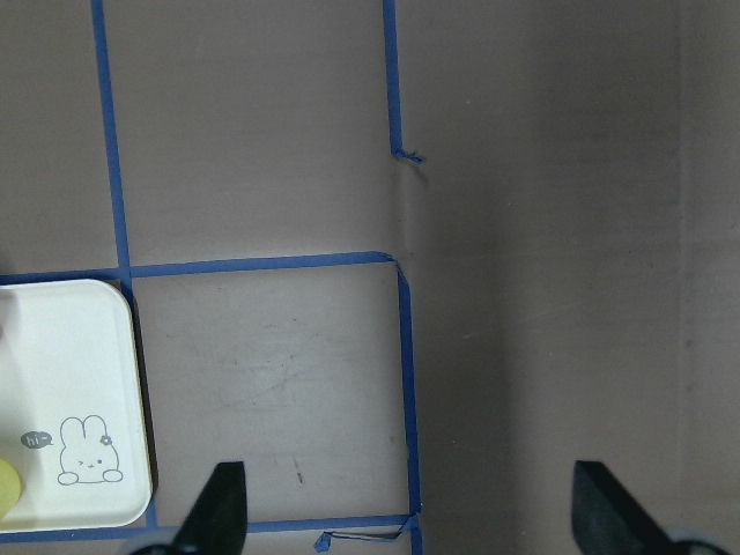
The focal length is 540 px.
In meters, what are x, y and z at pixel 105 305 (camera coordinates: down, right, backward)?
(0.023, -0.231, -0.464)

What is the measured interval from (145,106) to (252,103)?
9.1 centimetres

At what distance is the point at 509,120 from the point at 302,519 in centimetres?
39.5

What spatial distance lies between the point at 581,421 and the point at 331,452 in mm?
223

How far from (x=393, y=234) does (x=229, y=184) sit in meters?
0.146

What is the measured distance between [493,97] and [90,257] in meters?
0.368

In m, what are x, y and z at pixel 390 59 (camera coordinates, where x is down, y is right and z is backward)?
(-0.182, 0.014, -0.443)

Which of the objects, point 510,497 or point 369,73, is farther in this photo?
point 510,497

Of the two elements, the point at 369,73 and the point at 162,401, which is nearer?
the point at 369,73

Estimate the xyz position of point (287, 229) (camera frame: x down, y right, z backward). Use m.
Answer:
(-0.043, -0.073, -0.459)

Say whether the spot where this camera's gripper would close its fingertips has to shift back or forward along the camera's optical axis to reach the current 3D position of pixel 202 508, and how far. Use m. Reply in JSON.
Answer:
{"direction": "back", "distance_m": 0.041}

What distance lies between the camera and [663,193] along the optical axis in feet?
1.483

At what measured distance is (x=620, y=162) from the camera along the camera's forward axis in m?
0.450

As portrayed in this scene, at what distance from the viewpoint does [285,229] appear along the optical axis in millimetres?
459

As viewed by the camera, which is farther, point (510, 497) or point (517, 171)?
point (510, 497)

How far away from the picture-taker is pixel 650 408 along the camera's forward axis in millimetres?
472

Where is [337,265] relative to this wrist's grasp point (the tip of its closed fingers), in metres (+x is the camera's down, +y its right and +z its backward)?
(-0.070, -0.043, -0.301)

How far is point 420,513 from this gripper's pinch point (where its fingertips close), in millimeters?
361

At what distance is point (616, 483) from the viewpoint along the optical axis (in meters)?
0.131

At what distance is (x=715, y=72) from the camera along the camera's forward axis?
44.1 cm

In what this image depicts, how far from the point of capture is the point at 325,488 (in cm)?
48.3

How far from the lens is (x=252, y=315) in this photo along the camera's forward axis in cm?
46.7

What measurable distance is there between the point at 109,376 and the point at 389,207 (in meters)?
0.287

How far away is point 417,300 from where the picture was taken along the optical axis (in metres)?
0.464

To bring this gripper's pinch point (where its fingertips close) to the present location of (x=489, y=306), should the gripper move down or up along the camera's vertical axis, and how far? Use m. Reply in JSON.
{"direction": "up", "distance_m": 0.034}
